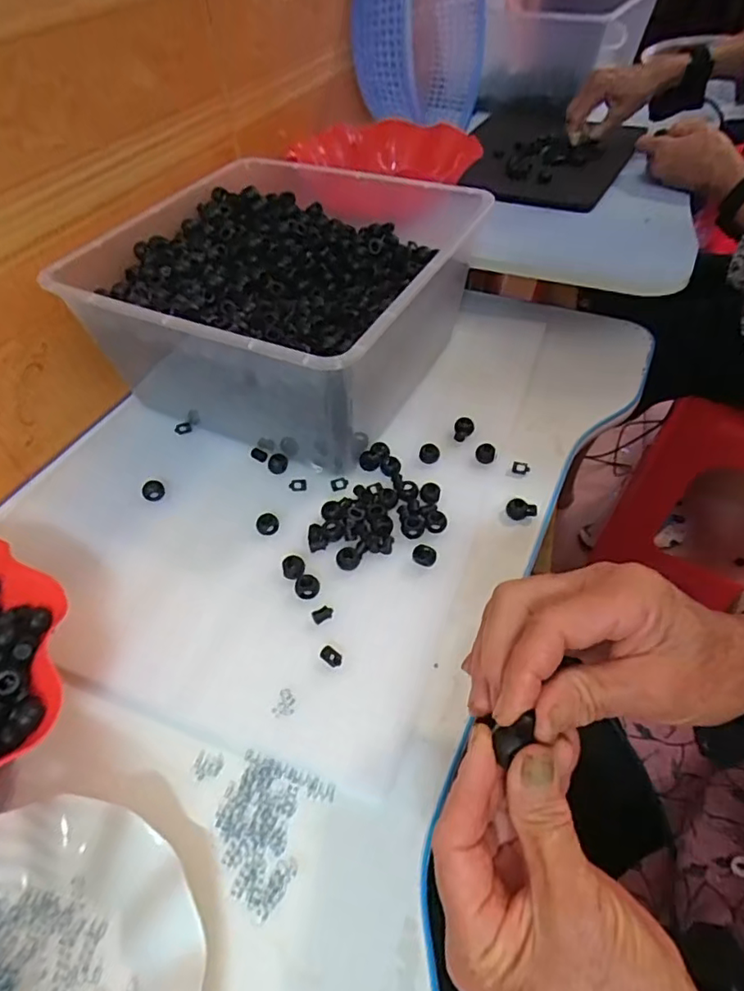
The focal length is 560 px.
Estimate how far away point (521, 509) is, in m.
0.46
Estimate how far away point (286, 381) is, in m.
0.49
